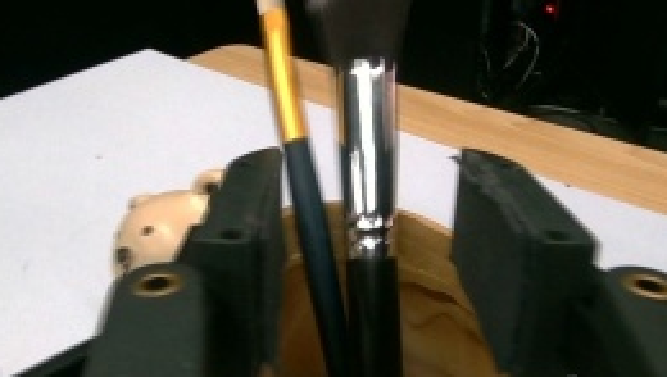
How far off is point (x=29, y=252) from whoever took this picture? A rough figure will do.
approx. 27 centimetres
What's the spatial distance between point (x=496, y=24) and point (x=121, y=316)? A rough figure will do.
approx. 180 centimetres
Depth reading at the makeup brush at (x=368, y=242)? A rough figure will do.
approx. 10 centimetres
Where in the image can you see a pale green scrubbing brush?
I can't answer that: there isn't a pale green scrubbing brush in the photo.
